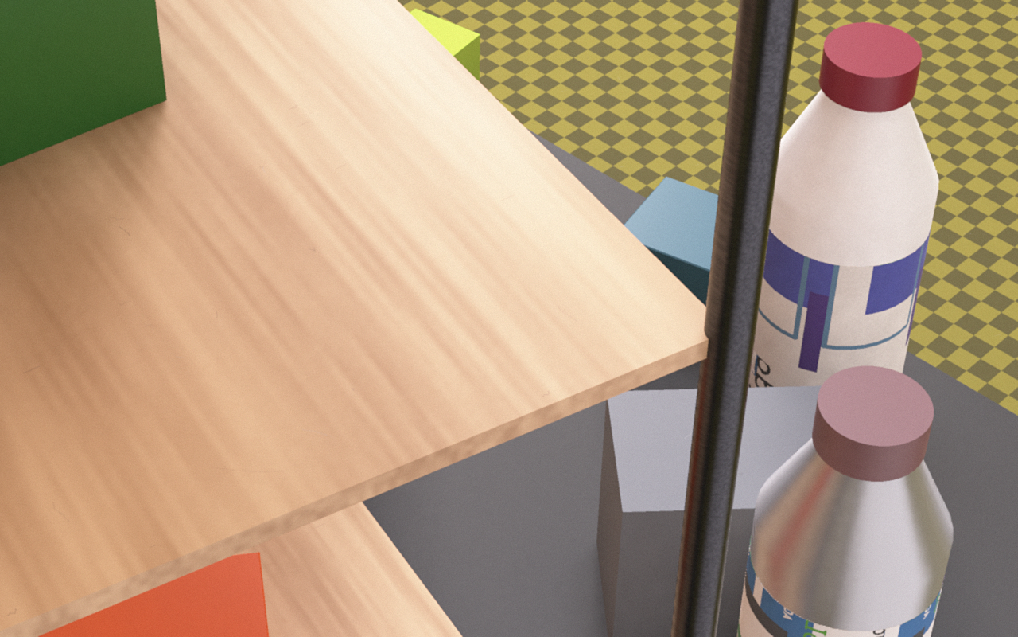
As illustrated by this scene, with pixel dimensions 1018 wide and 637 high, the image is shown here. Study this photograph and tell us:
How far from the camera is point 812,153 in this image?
0.64 meters

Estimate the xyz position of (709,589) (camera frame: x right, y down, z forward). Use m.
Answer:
(0.047, 0.064, 0.482)

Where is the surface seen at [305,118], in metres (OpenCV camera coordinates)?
(-0.049, -0.048, 0.489)

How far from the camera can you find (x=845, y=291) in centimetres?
65.9

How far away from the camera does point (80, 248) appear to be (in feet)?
1.48

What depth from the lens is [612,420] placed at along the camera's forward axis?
2.078 feet

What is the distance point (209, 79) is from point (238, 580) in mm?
157

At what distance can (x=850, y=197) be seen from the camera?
2.097 ft

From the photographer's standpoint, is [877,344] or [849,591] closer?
[849,591]

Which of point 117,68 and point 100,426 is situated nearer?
point 100,426

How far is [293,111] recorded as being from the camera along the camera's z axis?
19.33 inches

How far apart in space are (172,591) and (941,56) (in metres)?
1.72

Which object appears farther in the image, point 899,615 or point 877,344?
point 877,344

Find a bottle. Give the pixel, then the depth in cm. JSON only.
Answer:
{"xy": [852, 520], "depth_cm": 53.7}

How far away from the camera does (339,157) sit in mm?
478

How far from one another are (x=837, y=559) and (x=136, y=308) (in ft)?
0.68

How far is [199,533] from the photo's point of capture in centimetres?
38.9

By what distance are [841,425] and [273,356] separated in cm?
16.9
